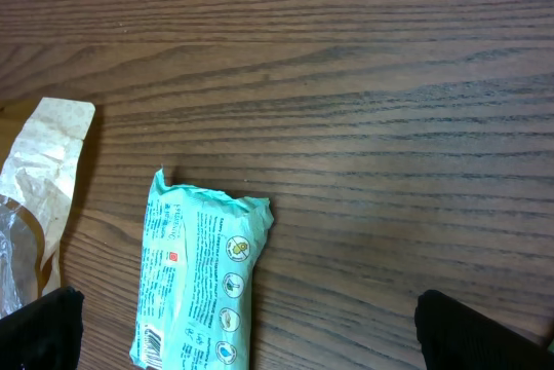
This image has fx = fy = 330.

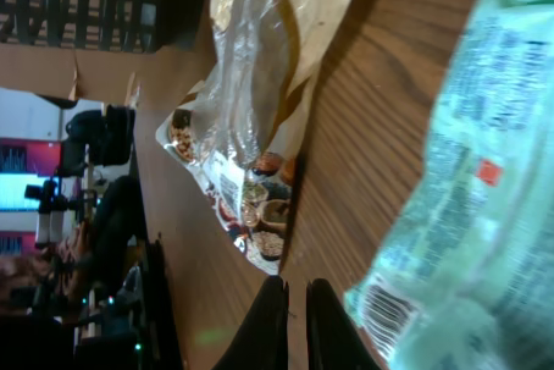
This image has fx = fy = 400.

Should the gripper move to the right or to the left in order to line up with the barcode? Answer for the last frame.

right

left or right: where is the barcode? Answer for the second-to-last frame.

left

